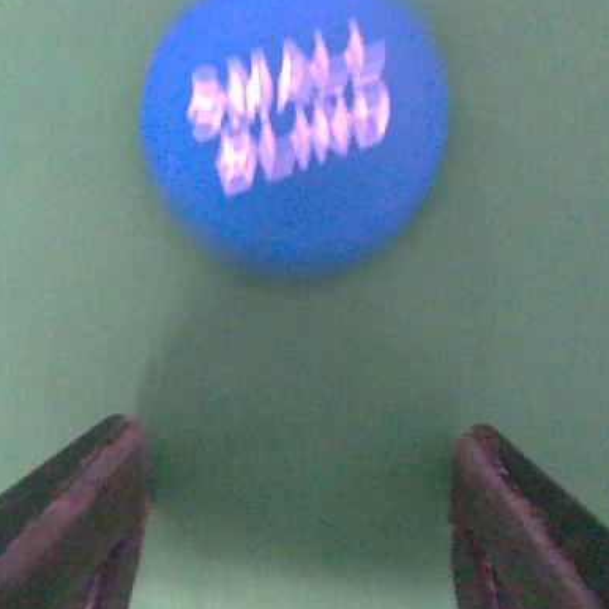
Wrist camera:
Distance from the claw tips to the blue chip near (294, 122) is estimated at 5 cm.
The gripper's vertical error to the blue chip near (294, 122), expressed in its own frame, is 5 cm up.
